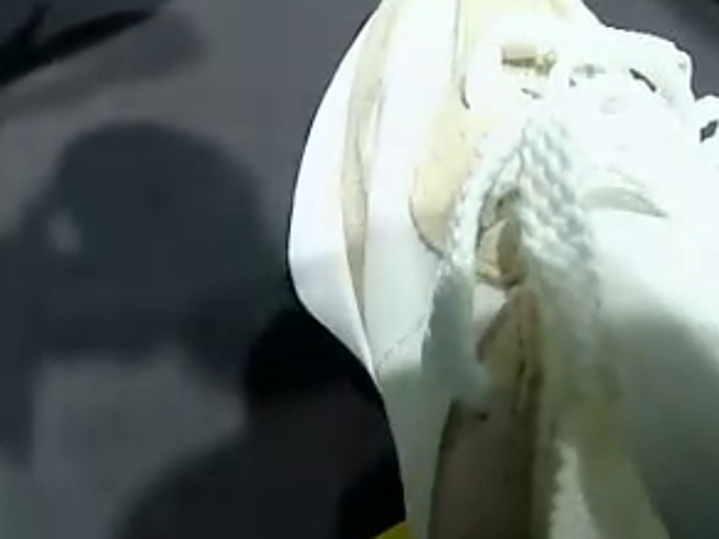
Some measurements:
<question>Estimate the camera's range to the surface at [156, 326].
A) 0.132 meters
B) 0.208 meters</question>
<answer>B) 0.208 meters</answer>
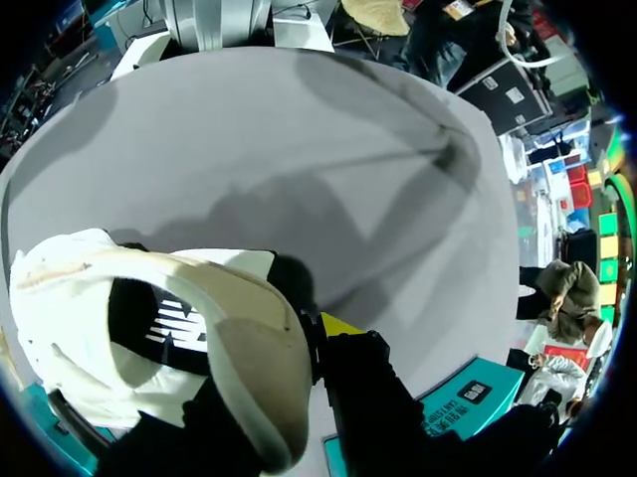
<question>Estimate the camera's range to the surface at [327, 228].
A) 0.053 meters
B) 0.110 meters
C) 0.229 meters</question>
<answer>C) 0.229 meters</answer>
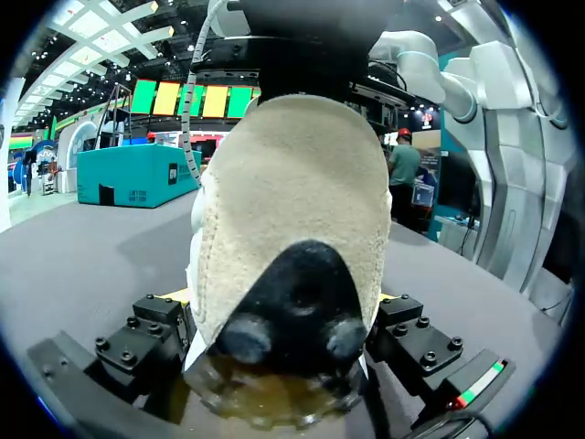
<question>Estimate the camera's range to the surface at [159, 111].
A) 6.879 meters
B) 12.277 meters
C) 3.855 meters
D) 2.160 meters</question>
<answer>C) 3.855 meters</answer>
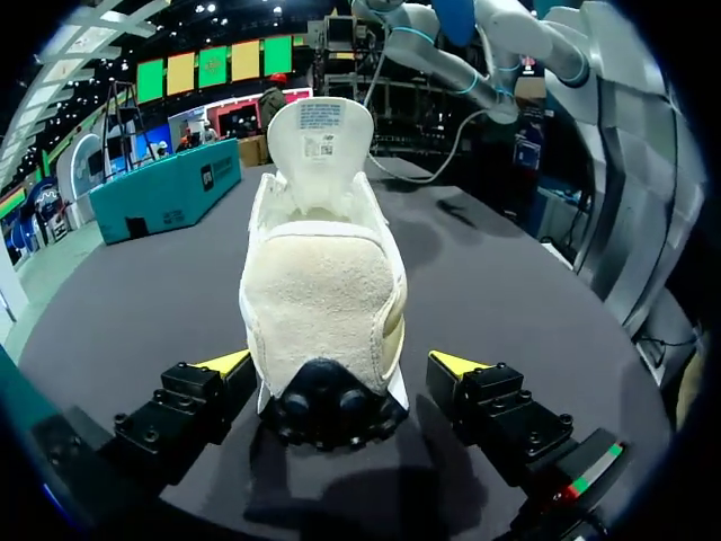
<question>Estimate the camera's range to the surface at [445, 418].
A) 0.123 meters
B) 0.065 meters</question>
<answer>A) 0.123 meters</answer>
